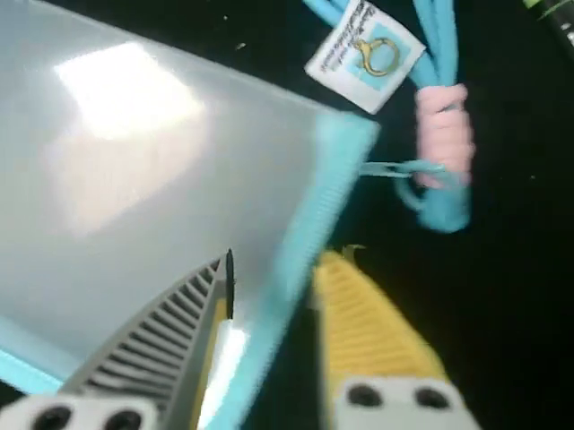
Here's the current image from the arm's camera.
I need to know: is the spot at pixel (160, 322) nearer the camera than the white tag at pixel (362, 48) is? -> yep
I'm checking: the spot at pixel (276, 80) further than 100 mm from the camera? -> yep
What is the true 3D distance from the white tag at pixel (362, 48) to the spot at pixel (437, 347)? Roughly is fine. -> 115 mm
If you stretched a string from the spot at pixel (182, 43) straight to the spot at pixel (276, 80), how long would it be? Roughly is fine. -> 44 mm
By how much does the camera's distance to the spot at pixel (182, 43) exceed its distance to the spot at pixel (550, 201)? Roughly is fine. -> 29 mm
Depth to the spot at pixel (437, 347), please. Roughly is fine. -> 151 mm
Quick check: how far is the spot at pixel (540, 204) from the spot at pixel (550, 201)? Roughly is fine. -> 3 mm
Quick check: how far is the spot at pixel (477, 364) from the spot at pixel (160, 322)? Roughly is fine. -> 116 mm
